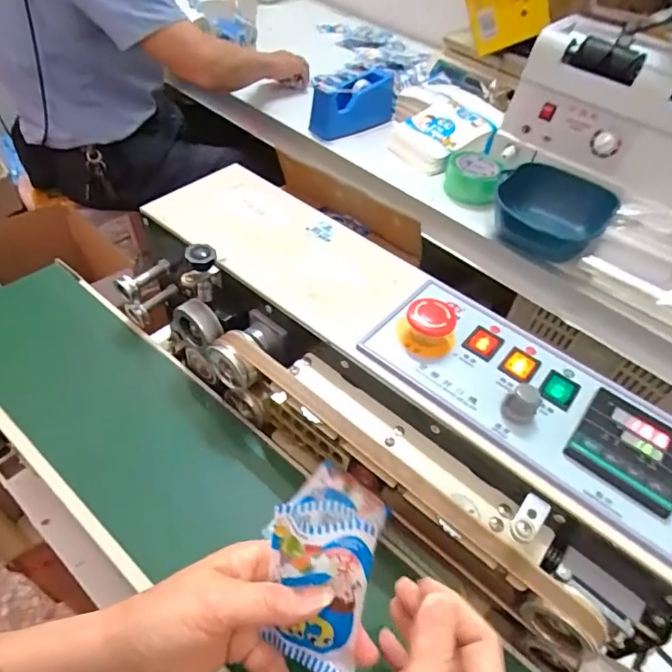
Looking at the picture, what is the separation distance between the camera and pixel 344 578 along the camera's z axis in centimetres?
27.7

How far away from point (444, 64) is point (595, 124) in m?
0.545

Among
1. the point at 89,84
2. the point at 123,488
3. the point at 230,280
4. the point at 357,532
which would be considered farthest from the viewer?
the point at 89,84

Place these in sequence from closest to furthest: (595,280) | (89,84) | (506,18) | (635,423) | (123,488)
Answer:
(635,423), (123,488), (595,280), (89,84), (506,18)

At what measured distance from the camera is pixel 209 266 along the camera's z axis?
0.429m

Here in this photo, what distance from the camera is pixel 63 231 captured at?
3.899 ft

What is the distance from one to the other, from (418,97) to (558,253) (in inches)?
22.90

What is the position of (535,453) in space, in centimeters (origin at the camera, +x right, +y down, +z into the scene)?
(14.1, 8.3, 34.2)

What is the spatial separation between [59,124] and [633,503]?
1.174 meters

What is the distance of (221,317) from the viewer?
454 mm

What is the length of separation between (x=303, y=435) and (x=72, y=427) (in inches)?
13.00

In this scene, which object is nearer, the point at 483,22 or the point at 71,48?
the point at 71,48

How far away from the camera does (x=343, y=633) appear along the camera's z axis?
0.285 metres

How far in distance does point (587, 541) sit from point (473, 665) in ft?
0.423

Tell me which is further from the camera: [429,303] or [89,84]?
[89,84]

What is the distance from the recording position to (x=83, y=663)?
24.6 cm

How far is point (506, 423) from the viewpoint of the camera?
1.160 feet

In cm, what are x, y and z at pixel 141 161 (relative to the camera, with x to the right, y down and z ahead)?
(-43.7, -39.2, 109.1)

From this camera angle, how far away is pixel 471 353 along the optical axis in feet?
1.298

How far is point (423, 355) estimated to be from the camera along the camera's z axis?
1.280ft

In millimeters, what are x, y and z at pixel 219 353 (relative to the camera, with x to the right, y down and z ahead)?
(-100, 15, 416)

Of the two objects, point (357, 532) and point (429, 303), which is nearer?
point (357, 532)

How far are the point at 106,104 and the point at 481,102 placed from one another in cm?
85.6
